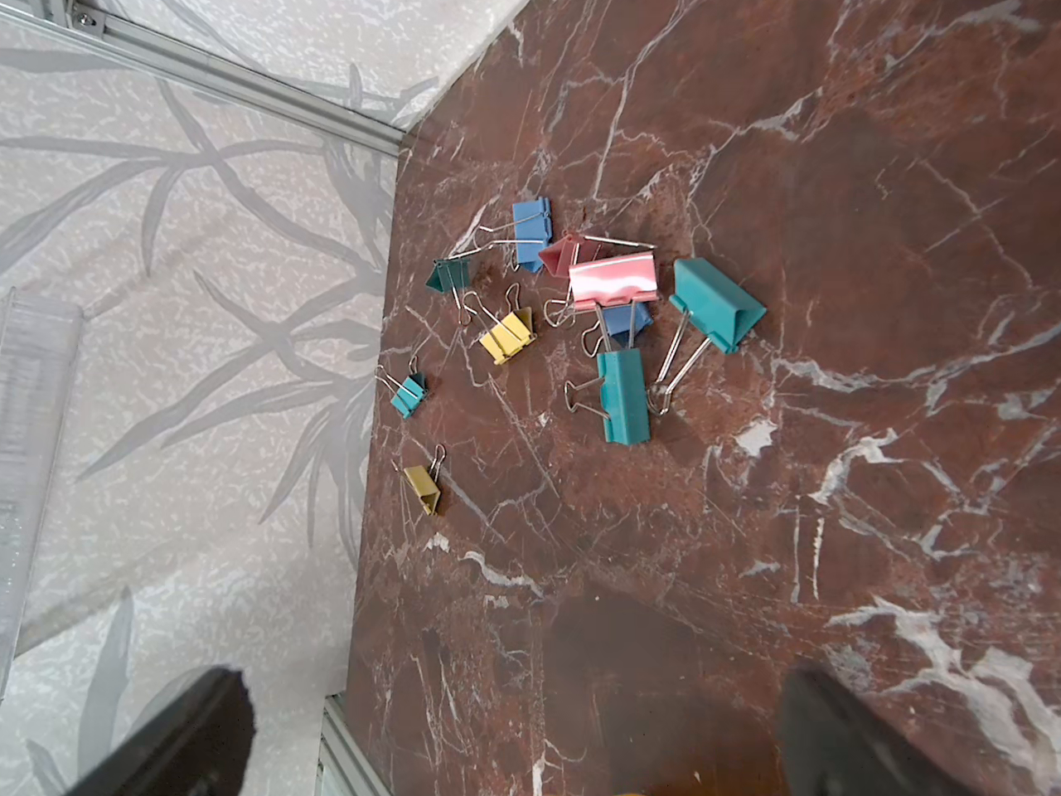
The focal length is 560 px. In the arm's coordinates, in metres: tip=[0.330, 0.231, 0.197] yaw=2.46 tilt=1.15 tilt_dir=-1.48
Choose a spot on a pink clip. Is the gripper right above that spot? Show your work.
Pink clip: at (615, 280)
Where the gripper would land: (977, 612)
Gap right in the image ≈ -0.138 m
Gap up in the image ≈ 0.157 m
Image right, in the arm's axes = (cos(yaw), sin(yaw)) = (cos(2.46), sin(2.46)) = (-0.777, 0.630)
Image up, in the arm's axes = (-sin(yaw), cos(yaw)) = (-0.630, -0.777)
Move = gap right × image right + gap up × image up = -0.138 × (-0.777, 0.630) + 0.157 × (-0.630, -0.777) = (0.008, -0.209) m
Goal = tip + move = (0.330, 0.231) + (0.008, -0.209) = (0.338, 0.022) m
Distance to move = √(0.008² + (-0.209)²) = 0.209 m
Lined up (within 0.02 m)? 0.209 ≥ 0.02, so no
